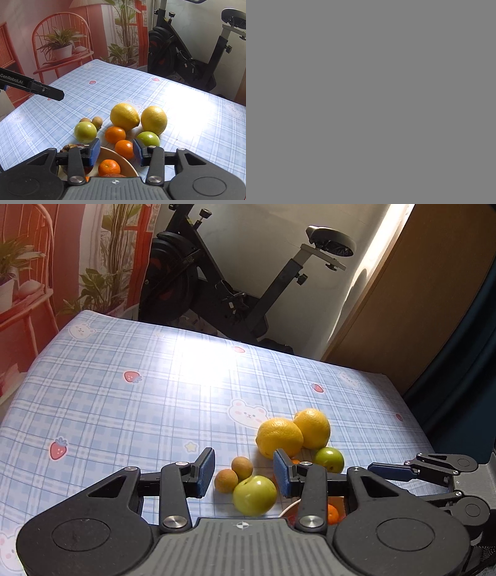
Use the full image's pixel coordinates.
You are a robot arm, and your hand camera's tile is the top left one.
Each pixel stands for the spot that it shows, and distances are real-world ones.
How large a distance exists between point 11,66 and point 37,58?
0.196 m

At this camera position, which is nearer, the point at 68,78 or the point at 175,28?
the point at 68,78

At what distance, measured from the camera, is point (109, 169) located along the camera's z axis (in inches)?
6.69

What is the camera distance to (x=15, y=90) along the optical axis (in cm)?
72.0

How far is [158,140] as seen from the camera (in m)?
0.207

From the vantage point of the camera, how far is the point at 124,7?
82.2 centimetres

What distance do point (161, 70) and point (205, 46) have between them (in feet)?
1.636

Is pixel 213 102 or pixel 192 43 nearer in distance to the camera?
pixel 213 102

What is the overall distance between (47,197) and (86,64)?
620 millimetres

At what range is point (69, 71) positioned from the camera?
35.14 inches

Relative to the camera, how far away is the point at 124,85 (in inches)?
16.81

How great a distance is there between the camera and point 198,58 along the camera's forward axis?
42.56 inches

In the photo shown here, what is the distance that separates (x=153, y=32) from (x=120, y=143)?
1115 mm

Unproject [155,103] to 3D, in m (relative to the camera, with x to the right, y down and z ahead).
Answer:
(0.086, 0.008, 0.348)

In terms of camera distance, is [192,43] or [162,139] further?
[192,43]

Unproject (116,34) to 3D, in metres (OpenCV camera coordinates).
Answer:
(-0.046, -0.494, 0.921)

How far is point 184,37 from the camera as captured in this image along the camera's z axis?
1099 mm
